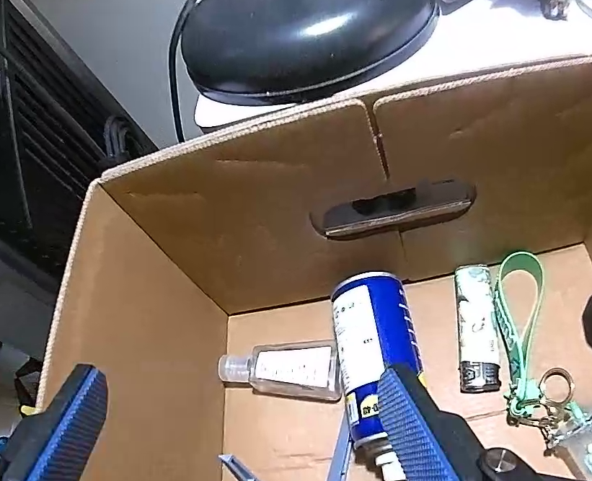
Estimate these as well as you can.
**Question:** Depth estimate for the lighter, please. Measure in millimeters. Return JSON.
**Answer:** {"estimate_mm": 242}

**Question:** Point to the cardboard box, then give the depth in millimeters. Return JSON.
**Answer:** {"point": [151, 321], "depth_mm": 217}

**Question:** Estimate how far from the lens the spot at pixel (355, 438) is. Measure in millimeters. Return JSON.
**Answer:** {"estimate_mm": 210}

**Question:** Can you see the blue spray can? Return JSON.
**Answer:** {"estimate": true}

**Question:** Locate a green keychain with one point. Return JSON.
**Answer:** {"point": [525, 390]}

